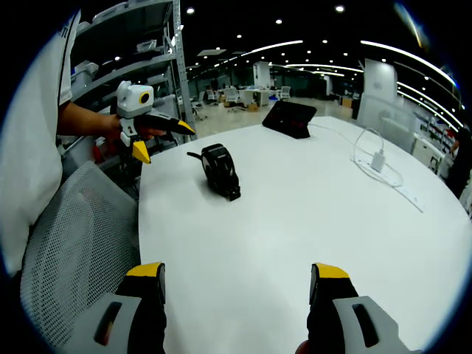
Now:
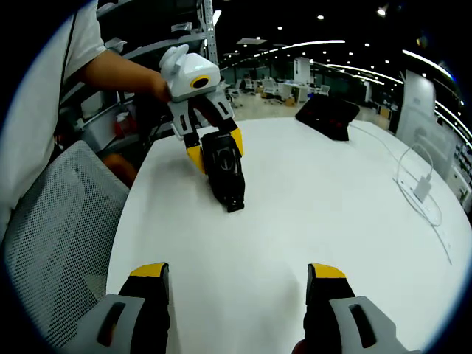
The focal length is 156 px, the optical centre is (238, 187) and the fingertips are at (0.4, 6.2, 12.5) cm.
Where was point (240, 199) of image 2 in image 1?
[237, 190]
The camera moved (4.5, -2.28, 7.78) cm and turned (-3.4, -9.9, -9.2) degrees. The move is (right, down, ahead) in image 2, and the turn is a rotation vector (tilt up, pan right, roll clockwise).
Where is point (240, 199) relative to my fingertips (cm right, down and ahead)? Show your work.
Match in image 1: (237, 190)
Lens distortion: small
Without the rotation = (237, 190) rotated by (3.4, 9.9, 9.2) degrees = (264, 183)
Disparity in x = 264 − 240 = 24 px
Pixels from centre = 264 − 238 = 26 px
Depth = (focal length × move right − pixels from centre × move ahead) ÷ disparity = (156 × 4.5 − 26 × 7.78) ÷ 24 = (702 − 202.28) ÷ 24 = 499.72 ÷ 24 = 20.8 cm
Right of the camera = (x − centre x) × depth ÷ focal length = (240 − 238) × 20.8 ÷ 156 = 0.3 cm
Down from the camera = (y − centre y) × depth ÷ focal length = (199 − 187) × 20.8 ÷ 156 = 1.6 cm
From the fingertips = (right, down, depth) − fingertips = (0.3, 1.6, 20.8) − (0.4, 6.2, 12.5) = (-0.1, -4.6, 8.3) cm
Between the fingers? no
